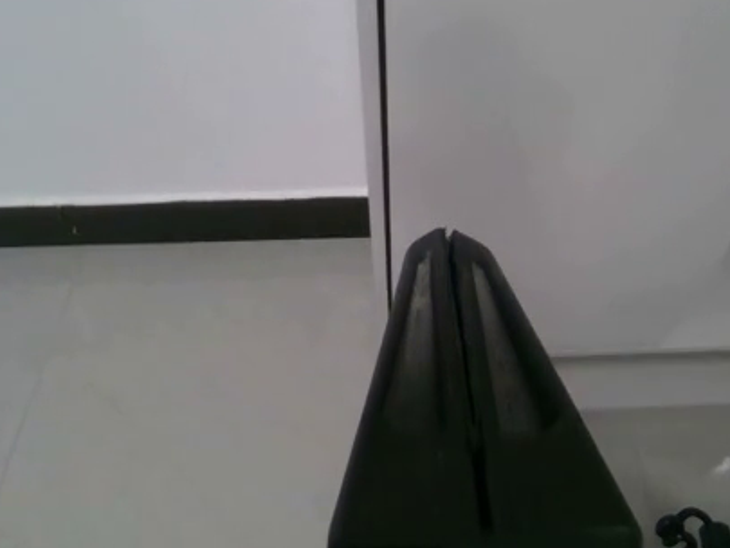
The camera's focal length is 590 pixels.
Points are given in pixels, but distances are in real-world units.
Prompt: need distance pixel (593, 347) to pixel (29, 175)
Response: 70.5 centimeters

Prompt: At what distance from the camera does pixel (24, 330) appear?
Response: 78.7 centimeters

Prompt: Of pixel (644, 476) and pixel (638, 312), which has the smaller depth?
Response: Pixel (638, 312)

Prompt: Estimate depth: pixel (29, 175).
Response: 76.6 centimeters

